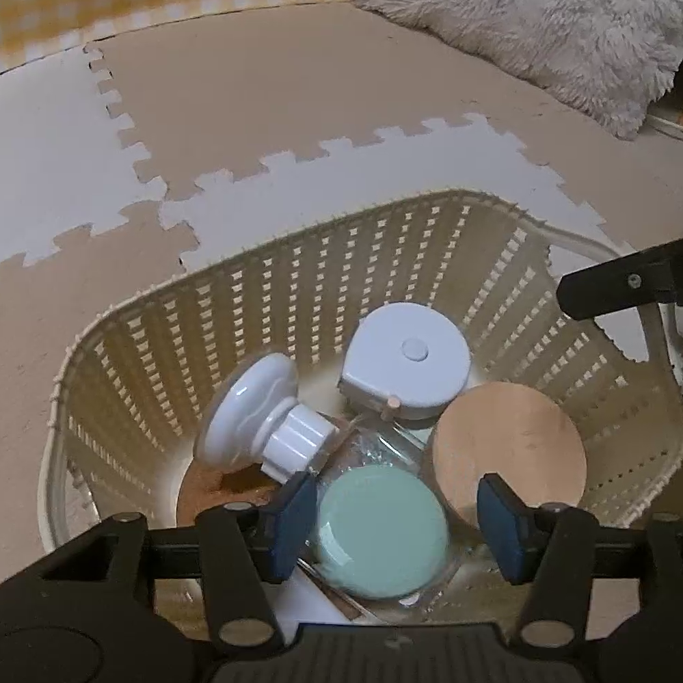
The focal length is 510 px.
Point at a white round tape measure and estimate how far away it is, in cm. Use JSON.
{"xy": [407, 363], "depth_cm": 21.5}
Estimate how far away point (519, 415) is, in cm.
20.8
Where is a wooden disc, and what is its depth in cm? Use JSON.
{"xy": [506, 448], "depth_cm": 19.9}
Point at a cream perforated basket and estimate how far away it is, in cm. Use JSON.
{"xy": [288, 291], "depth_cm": 18.4}
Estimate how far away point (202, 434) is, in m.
0.166
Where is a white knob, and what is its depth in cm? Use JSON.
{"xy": [261, 414], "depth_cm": 17.2}
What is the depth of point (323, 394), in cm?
23.7
